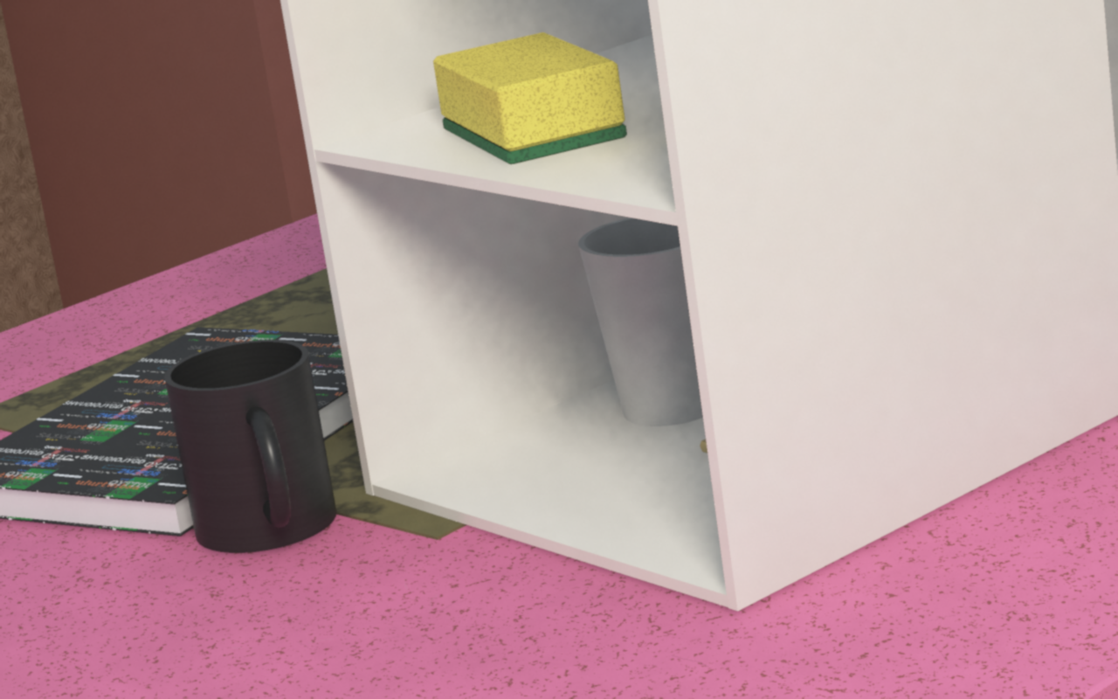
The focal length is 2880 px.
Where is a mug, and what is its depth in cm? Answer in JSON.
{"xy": [251, 446], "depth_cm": 137.9}
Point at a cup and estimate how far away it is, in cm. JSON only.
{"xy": [645, 319], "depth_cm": 144.0}
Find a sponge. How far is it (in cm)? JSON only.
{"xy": [530, 97], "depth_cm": 130.4}
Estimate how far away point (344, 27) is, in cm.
139.0
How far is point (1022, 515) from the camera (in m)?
1.312
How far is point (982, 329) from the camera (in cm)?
133.1
